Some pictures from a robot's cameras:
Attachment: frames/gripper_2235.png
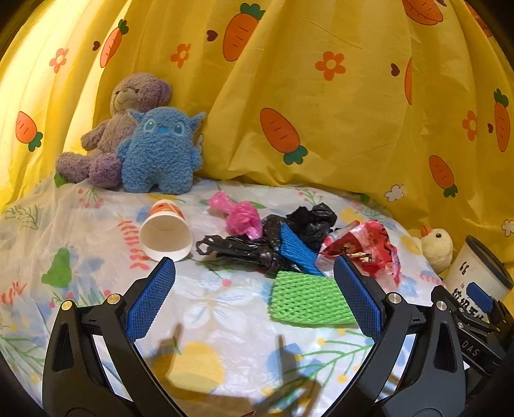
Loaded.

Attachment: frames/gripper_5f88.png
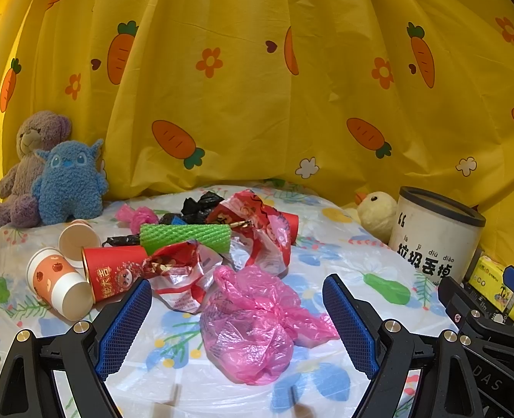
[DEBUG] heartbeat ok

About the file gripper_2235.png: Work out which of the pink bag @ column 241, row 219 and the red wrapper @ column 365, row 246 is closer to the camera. red wrapper
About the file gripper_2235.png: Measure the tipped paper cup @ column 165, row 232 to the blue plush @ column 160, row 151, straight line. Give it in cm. 20.9
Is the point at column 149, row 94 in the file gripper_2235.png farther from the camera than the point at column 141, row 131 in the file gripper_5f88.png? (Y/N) N
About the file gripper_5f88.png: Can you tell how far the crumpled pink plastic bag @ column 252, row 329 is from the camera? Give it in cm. 18.4
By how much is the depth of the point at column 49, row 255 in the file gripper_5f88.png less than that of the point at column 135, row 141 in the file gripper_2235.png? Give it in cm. 15.0
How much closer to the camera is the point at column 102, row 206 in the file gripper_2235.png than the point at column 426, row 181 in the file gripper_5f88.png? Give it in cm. 24.2
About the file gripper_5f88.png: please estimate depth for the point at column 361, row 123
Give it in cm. 63.4
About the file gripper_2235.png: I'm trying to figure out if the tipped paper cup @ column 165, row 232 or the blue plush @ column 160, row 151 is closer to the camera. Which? tipped paper cup
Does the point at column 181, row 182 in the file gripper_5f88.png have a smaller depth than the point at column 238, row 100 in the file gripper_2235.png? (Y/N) N
